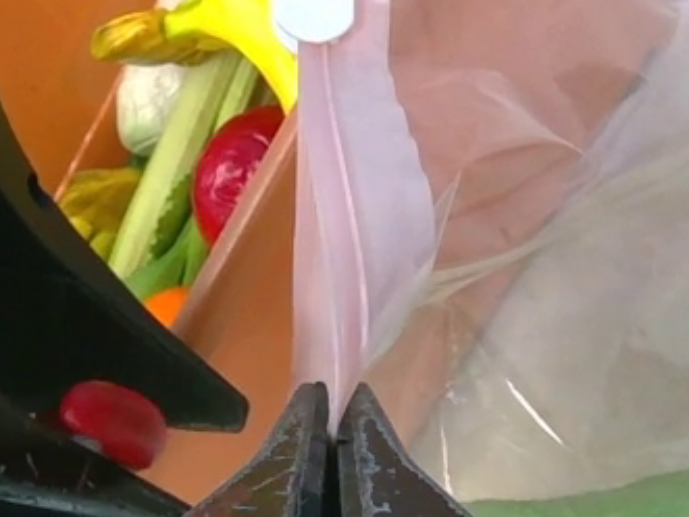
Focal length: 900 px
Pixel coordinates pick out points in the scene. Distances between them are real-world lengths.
Kindly provide the distance between point (581, 426) and point (119, 119).
27.7 cm
Camera-to-point (585, 17) range?
31.1 cm
Give me the range from the camera to point (119, 119).
46.5 cm
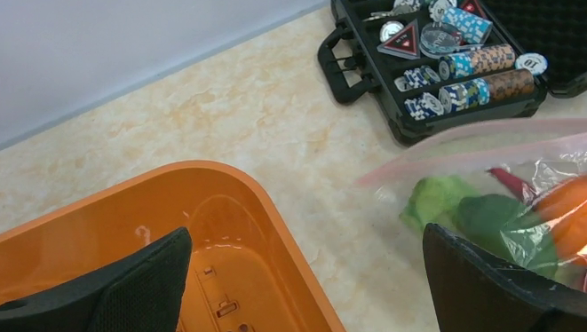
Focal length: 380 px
Kindly provide the distance between point (180, 38) and point (531, 211).
56.8 cm
Camera-to-point (188, 103) range?
60.8 cm
Give me the range from the camera to point (21, 117).
59.3 cm
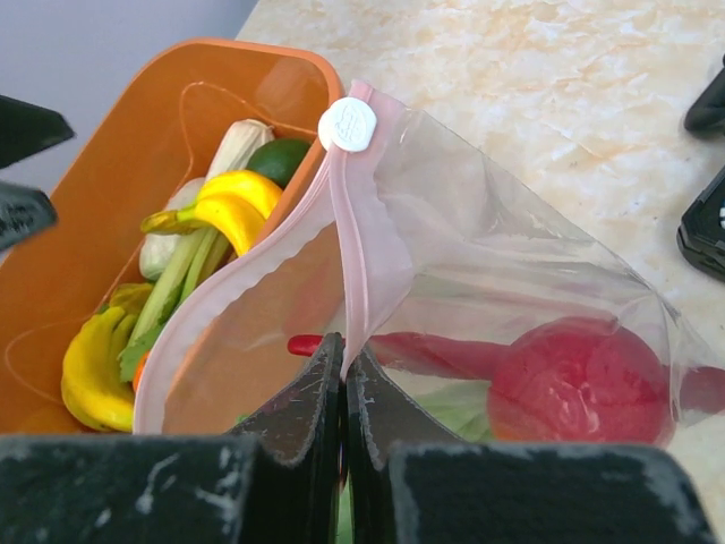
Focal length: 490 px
Kindly provide the distance between point (619, 127) and point (97, 214).
51.5 cm
Camera-to-point (206, 186) range?
46.5 cm
Give me the range from the camera to point (97, 214).
50.4 cm
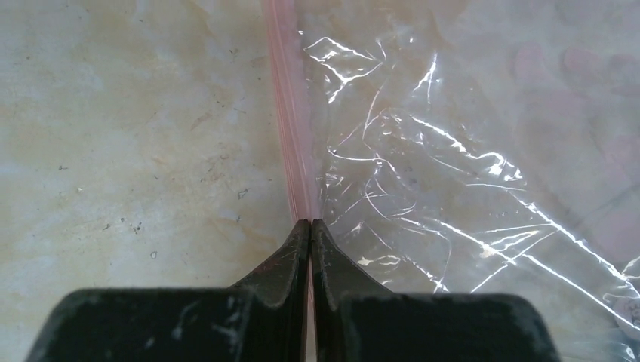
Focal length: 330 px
Kindly provide the distance between point (32, 210) and point (148, 245).
4.7 cm
Camera-to-point (330, 196) range?
16.2 cm
Give me the range from the camera to point (32, 210).
13.3 cm
